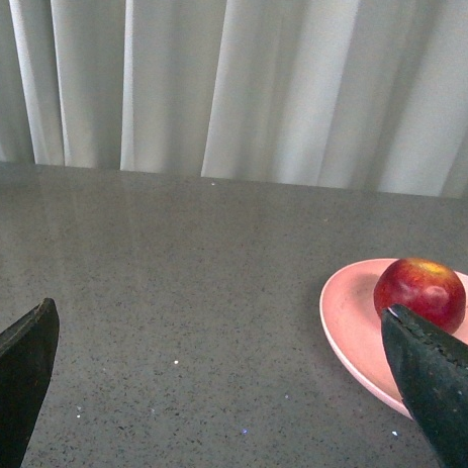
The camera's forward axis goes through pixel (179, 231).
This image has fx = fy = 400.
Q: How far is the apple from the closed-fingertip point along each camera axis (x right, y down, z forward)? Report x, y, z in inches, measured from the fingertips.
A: (8.7, 1.1, 11.2)
